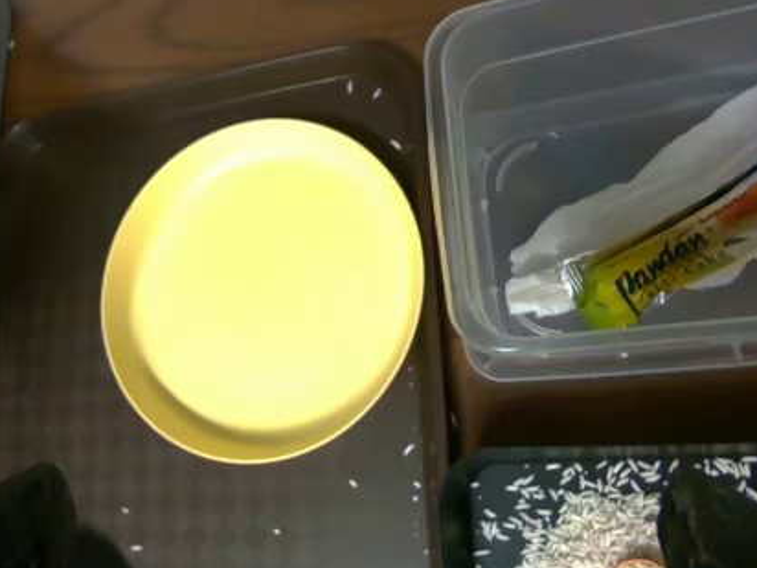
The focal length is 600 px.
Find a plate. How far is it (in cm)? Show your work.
Pixel: (263, 287)
Edge pixels: (262, 120), (262, 462)
Apparent span = 462 - 120 = 342 px
True span: about 18.7 cm
Distance = focal length * true span / apparent span = 600 * 18.7 / 342 = 32.8 cm
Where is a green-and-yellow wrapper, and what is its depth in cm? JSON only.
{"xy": [732, 219], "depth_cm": 23.4}
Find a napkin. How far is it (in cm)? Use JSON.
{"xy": [640, 182], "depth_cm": 26.4}
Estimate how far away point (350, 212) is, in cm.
32.5
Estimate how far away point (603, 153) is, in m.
0.295
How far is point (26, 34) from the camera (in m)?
0.433
